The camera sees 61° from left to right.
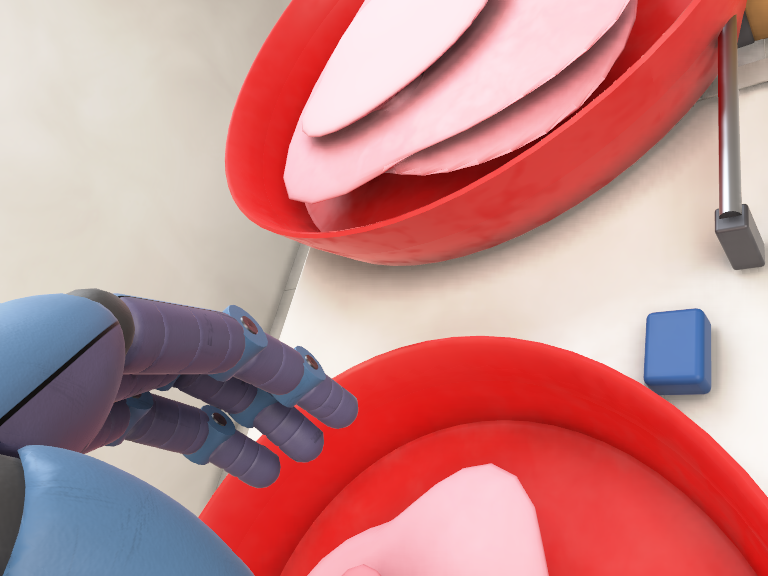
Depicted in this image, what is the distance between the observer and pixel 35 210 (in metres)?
1.693

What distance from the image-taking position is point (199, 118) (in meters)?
2.136

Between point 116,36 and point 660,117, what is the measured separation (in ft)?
5.882

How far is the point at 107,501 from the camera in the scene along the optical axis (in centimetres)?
8.0

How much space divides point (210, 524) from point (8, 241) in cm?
131.5

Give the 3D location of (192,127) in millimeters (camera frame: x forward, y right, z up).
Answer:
(2110, -621, 520)

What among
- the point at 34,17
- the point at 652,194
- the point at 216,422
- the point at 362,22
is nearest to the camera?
the point at 216,422

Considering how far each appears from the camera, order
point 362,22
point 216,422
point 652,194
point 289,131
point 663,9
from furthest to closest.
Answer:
point 289,131 → point 362,22 → point 663,9 → point 652,194 → point 216,422

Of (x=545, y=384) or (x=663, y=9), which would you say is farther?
(x=663, y=9)

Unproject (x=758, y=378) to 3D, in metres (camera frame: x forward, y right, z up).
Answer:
(0.489, 0.281, -0.068)

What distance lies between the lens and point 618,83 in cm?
54.6

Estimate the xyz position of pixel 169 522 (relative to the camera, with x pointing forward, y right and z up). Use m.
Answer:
(0.085, -0.028, -0.030)

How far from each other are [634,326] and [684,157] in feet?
0.604

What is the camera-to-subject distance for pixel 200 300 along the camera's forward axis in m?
2.050

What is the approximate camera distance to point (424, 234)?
0.666m

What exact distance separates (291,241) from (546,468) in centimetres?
192.8

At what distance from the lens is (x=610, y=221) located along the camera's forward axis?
2.115 ft

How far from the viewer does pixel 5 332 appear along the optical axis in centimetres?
9.7

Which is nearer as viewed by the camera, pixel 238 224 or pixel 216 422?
pixel 216 422

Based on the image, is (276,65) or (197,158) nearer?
(276,65)

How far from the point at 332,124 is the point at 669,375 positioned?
513 mm

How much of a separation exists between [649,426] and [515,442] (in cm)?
15.2

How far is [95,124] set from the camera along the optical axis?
6.075ft
